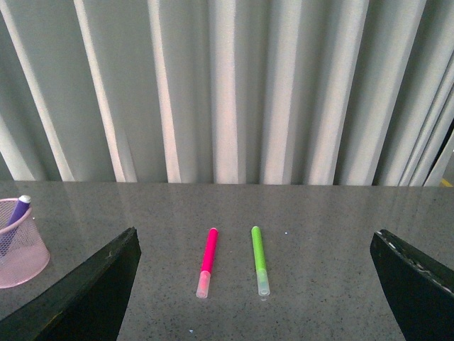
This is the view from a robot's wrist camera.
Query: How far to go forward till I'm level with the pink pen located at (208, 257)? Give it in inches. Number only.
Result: 9.4
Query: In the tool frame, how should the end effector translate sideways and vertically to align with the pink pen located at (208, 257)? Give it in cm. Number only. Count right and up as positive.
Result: (-3.7, -26.3)
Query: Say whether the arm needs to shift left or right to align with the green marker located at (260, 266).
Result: right
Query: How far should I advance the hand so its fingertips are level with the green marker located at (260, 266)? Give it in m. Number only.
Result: 0.222
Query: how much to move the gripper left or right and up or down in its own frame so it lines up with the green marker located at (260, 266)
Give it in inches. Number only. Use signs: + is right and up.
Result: (1.6, -10.4)
